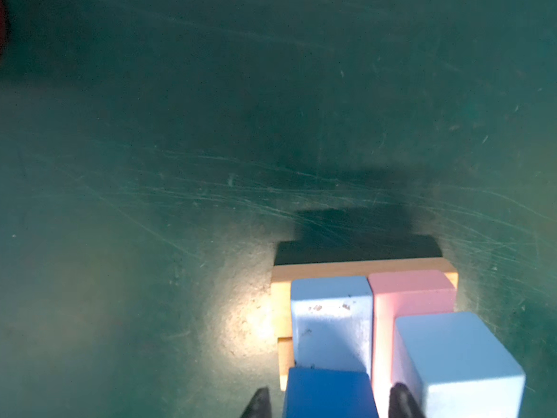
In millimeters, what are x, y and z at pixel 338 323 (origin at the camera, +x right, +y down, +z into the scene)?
(22, 38, 109)

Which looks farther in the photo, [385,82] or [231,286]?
[231,286]

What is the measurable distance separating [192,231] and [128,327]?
0.172ft

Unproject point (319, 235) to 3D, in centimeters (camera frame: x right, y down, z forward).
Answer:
(1.8, 1.1, 13.2)

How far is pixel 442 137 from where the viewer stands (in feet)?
0.382

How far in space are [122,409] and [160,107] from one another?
0.439 feet

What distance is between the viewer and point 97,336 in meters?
0.153

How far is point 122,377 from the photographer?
159 millimetres

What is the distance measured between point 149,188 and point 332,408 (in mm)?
99

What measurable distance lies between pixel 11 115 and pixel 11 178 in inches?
0.86

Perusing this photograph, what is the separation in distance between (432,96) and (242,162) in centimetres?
7.6

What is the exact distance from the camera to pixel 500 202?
121 millimetres

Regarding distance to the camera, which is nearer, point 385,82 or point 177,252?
point 385,82

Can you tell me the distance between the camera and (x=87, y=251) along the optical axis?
0.141 meters

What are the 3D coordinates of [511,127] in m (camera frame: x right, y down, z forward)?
(0.092, -0.030, 0.113)

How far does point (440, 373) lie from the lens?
0.280 feet

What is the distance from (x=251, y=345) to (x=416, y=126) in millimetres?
115

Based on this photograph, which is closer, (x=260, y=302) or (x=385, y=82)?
(x=385, y=82)

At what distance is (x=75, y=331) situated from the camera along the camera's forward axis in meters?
0.153

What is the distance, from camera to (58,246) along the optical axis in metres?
0.142

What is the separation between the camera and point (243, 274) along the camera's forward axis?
0.140 m
